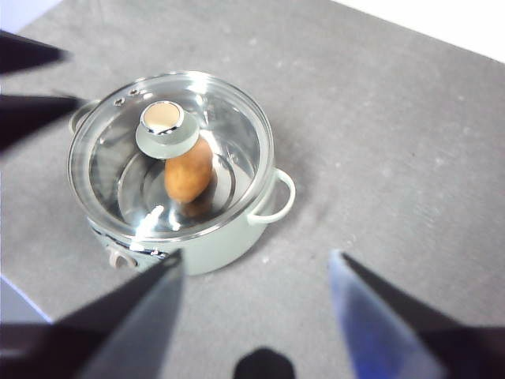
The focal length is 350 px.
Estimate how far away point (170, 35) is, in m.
0.725
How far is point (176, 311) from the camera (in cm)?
11.3
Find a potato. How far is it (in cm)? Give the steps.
Location: (188, 175)
Edge pixels: (168, 194), (210, 149)
Span in the image = sqrt((210 - 168)^2 + (194 - 149)^2) = 62 px
Actual span: about 8.0 cm
Depth = focal length * actual span / span in the image = 350 * 8.0 / 62 = 45.2 cm
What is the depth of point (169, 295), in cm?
10.8
